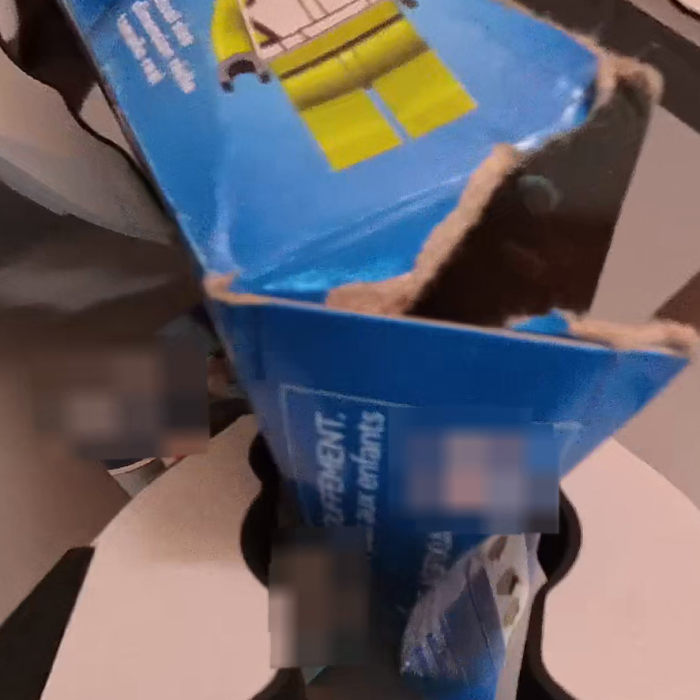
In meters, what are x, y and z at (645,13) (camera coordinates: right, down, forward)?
(0.159, -0.172, 0.360)

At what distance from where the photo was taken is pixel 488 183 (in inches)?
2.55

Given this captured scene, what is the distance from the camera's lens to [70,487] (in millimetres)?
218

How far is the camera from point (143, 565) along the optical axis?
87 mm

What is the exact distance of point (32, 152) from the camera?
0.613 ft

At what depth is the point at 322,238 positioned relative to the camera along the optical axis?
0.066 meters

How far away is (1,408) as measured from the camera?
244mm

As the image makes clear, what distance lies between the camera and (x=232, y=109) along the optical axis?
0.082 metres

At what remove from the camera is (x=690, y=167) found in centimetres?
28.0

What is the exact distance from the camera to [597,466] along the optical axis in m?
0.103
